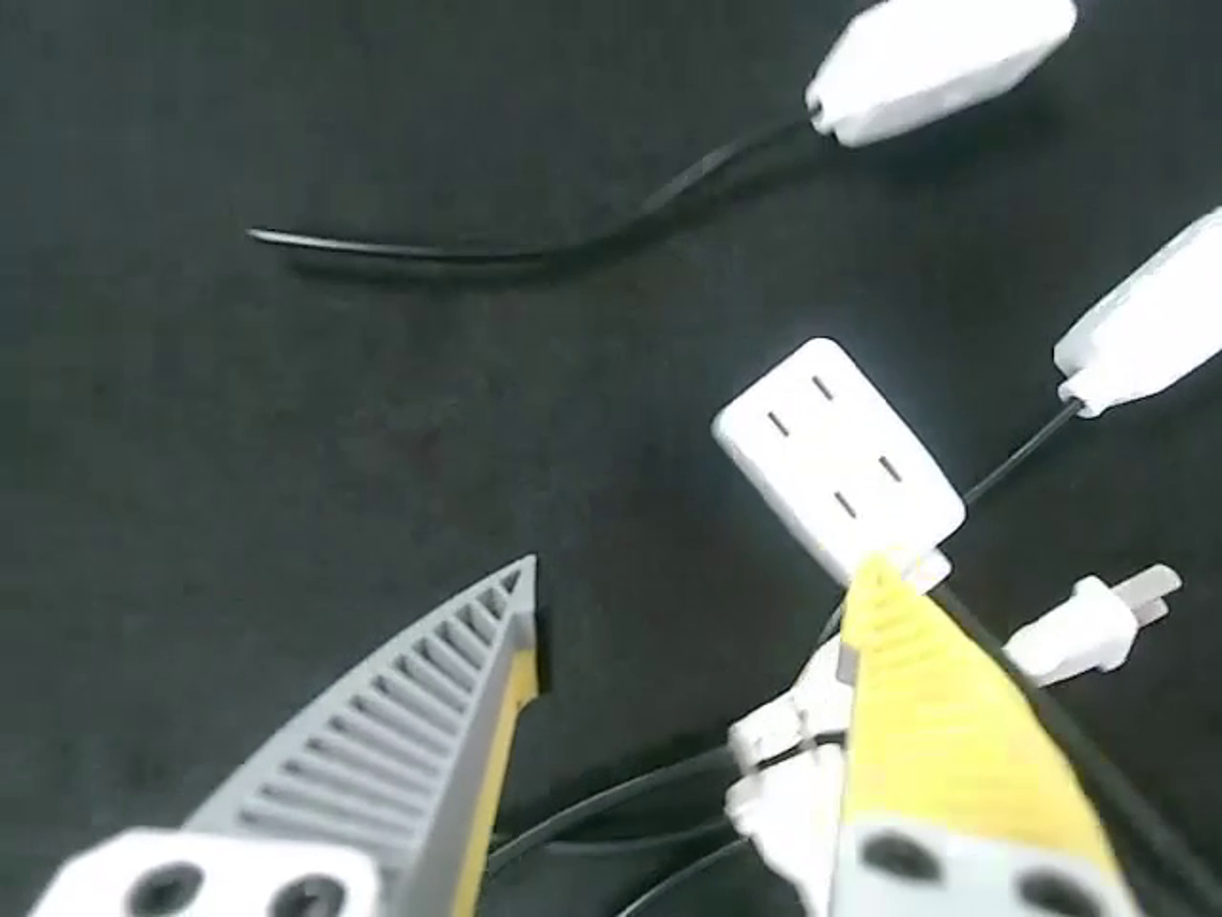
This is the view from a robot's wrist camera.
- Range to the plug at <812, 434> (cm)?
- About 18.4 cm
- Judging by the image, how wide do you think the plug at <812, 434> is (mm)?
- About 32 mm
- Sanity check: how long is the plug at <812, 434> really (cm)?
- About 5.6 cm
